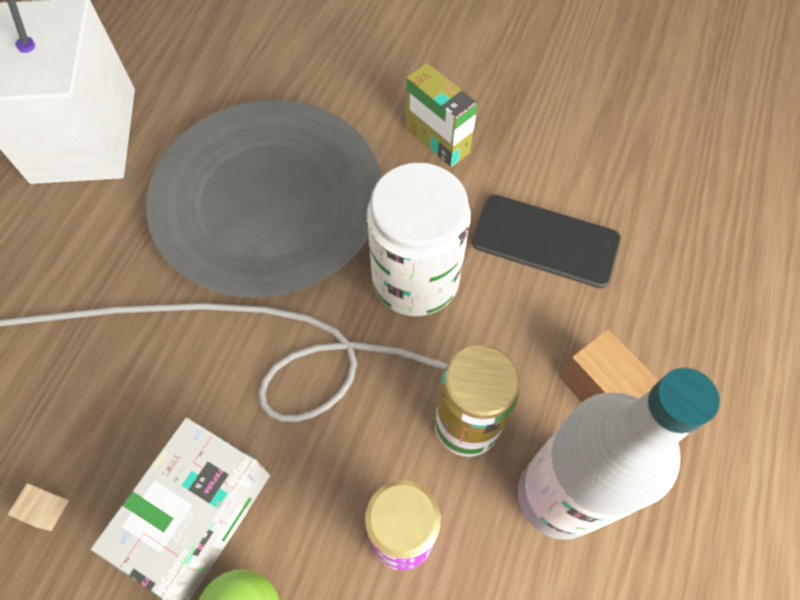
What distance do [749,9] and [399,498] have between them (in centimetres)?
79.0

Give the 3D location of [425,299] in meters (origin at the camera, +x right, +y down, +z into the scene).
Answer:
(0.024, 0.000, 0.643)

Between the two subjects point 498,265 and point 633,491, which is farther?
point 498,265

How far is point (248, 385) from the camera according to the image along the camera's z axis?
65.2 centimetres

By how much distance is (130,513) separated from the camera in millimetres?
533

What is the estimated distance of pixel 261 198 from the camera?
2.425 feet

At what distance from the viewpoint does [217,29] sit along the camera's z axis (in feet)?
2.799

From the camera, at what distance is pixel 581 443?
0.423 metres

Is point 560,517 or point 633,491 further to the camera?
point 560,517

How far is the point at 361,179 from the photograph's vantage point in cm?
73.8

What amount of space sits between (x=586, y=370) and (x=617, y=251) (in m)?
0.170

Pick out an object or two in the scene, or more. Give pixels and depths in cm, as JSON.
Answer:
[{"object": "jar", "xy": [417, 237], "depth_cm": 55.5}, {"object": "box", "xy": [439, 114], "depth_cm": 70.6}]

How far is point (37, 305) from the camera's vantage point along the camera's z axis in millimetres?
688

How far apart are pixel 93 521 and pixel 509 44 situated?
70.4cm

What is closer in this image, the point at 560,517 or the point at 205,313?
the point at 560,517

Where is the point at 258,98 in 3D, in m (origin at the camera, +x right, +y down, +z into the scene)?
(-0.170, -0.242, 0.805)

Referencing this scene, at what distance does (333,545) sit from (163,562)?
0.144 m

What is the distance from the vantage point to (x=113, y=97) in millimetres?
739
